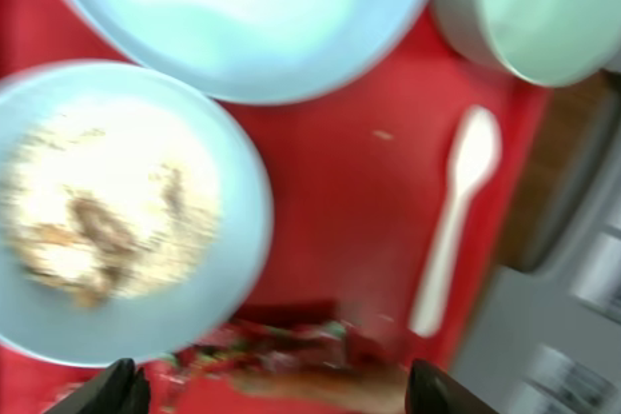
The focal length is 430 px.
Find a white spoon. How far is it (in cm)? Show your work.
Location: (473, 158)
Edges: (420, 336), (488, 111)
Span in pixels = sqrt((488 - 420)**2 + (336 - 111)**2) = 235 px
Real span ~ 15.7 cm
Depth = focal length * real span / span in pixels = 430 * 15.7 / 235 = 28.7 cm
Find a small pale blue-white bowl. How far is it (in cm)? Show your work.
Location: (26, 314)
Edges: (94, 62), (94, 366)
Span in pixels = 366 - 62 = 304 px
Real span ~ 11.8 cm
Depth = focal length * real span / span in pixels = 430 * 11.8 / 304 = 16.7 cm
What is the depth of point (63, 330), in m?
0.182
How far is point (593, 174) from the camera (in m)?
0.301
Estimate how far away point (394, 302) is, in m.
0.296
